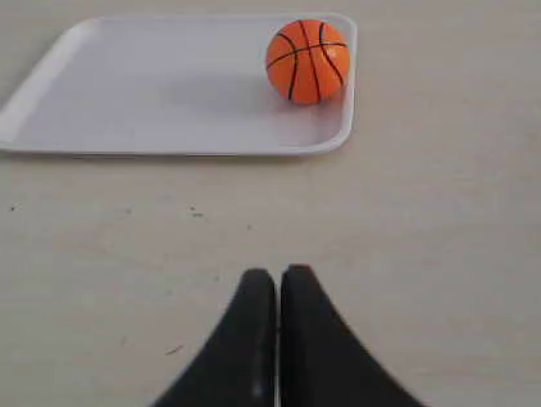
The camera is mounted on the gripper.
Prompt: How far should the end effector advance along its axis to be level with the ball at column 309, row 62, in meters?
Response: ~0.315 meters.

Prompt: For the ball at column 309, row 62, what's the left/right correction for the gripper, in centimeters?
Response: 2.6 centimeters to the right.

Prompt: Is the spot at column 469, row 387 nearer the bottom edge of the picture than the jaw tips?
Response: Yes.

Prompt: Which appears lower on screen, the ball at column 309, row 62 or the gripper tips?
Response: The gripper tips.

